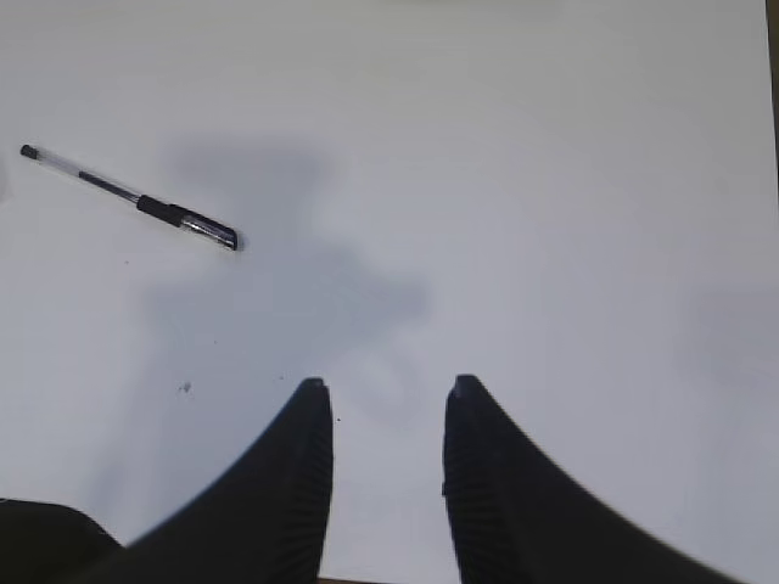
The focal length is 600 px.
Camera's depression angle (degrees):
77
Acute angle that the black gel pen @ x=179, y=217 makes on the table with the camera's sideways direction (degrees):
23
